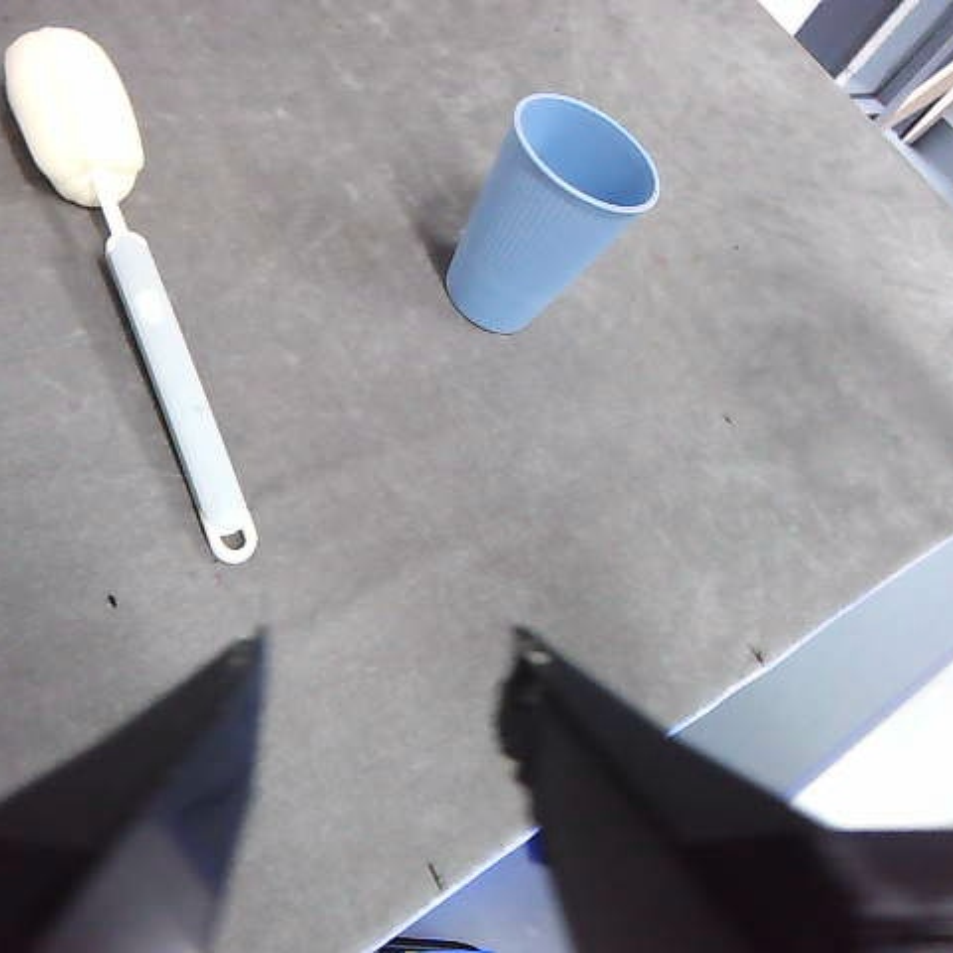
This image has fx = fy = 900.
**how do i move the hand so it points straight at the cup brush near [145, 298], left/right and up/down**
11.0 cm left and 0.5 cm up.

**Determine the axial distance between the fingertips and the cup brush near [145, 298].**
Approximately 30.3 cm.

